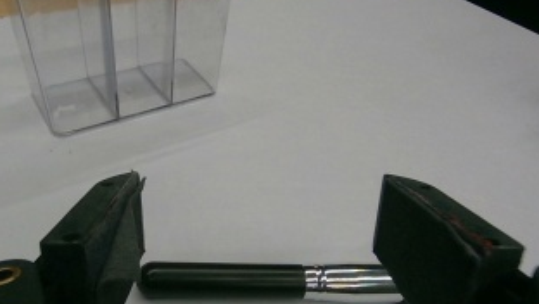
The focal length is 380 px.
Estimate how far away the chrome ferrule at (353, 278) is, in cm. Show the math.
Actual size: about 1.7 cm
Opposite edges: (353, 265), (353, 301)
Size in pixels = 301 - 265 = 36 px
Distance from the camera = focal length * actual size / size in pixels = 380 * 1.7 / 36 = 17.9 cm
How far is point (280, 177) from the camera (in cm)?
24.7
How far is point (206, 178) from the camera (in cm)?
23.7
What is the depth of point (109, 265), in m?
0.078
